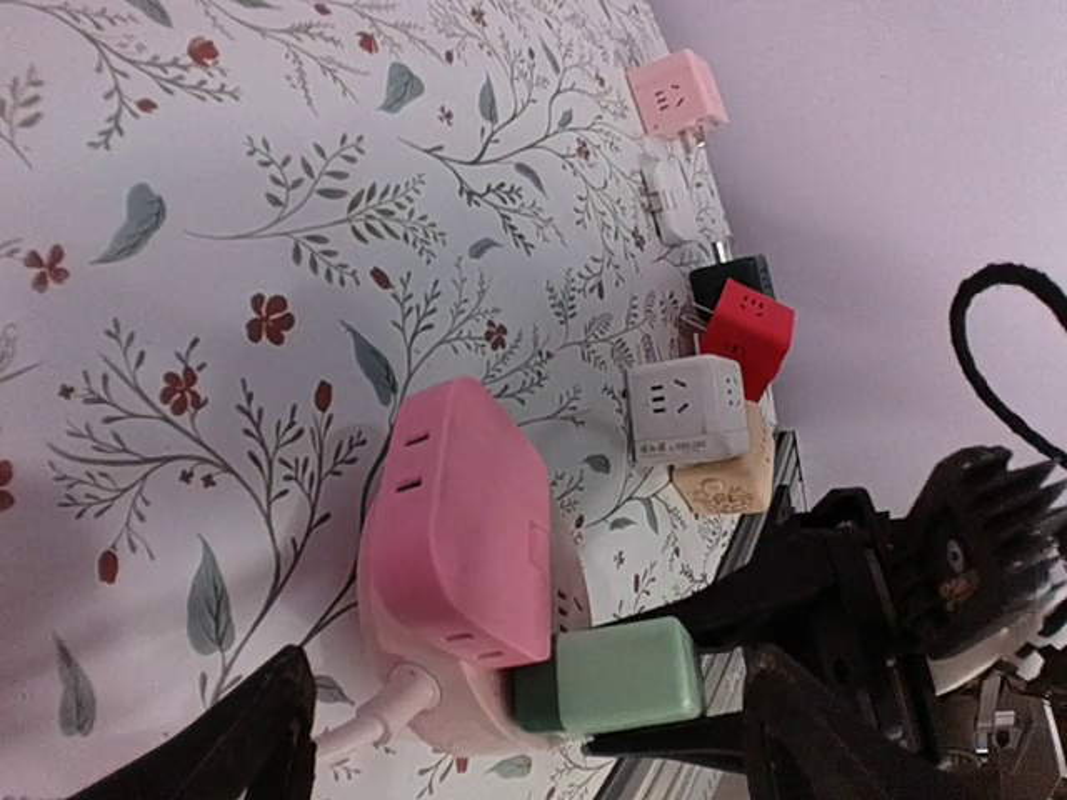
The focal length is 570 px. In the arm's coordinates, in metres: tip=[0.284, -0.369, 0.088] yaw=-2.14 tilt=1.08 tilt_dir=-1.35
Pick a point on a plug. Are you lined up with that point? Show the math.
Plug: at (687, 400)
Spot straight below the gripper: (283, 618)
Gap right in the picture: about 0.201 m
Gap up in the picture: about 0.098 m
Picture right, in the arm's axes = (cos(yaw), sin(yaw)) = (cos(-2.14), sin(-2.14)) = (-0.539, -0.842)
Picture up, in the arm's axes = (-sin(yaw), cos(yaw)) = (0.842, -0.539)
Move = gap right * picture right + gap up * picture up = 0.201 * (-0.539, -0.842) + 0.098 * (0.842, -0.539) = (-0.026, -0.222) m
Target = tip + move = (0.284, -0.369) + (-0.026, -0.222) = (0.258, -0.591) m
Distance to move = sqrt((-0.026)^2 + (-0.222)^2) = 0.224 m
Lined up (within 0.02 m)? 0.224 >= 0.02, so no
